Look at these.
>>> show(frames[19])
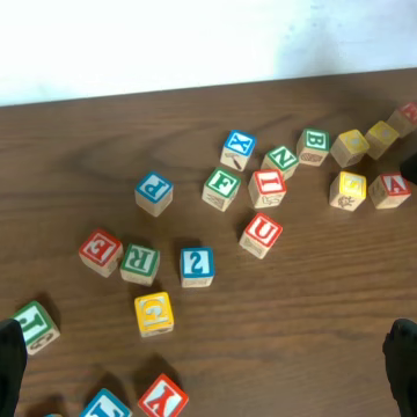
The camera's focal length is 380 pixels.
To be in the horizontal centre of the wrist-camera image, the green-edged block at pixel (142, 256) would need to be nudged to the right.
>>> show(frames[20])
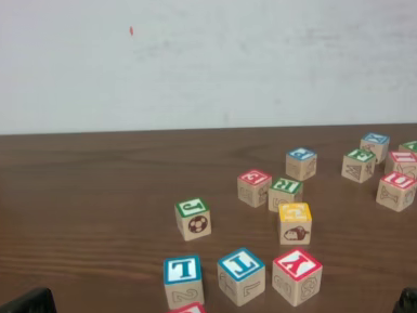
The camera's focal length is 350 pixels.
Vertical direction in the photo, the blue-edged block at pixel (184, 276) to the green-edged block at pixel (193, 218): up.
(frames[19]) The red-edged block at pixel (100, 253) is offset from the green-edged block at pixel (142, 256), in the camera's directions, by 3.8 cm left, 0.3 cm up and 0.3 cm back.
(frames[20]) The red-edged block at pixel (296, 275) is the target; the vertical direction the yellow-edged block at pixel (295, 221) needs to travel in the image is down.
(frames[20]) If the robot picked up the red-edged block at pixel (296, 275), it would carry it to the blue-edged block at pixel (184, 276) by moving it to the left in the frame.
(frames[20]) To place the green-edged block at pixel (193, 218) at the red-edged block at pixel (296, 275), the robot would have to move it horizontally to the right in the image.
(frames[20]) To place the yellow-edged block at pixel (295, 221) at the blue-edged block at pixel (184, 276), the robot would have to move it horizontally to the left in the image.
